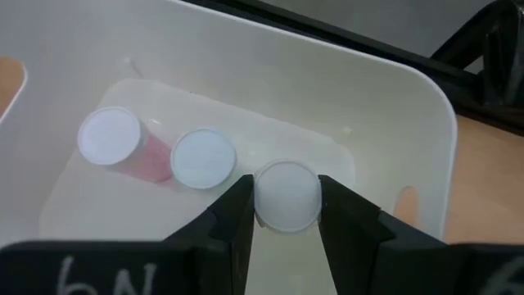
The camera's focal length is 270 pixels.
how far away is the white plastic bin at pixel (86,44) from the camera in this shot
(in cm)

It's about 15.6 centimetres away.

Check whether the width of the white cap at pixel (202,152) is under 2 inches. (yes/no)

yes

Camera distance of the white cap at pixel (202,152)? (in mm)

Looks like 112 millimetres.

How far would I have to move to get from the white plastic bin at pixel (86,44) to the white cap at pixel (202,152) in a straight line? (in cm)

Estimated: 11.1 centimetres.

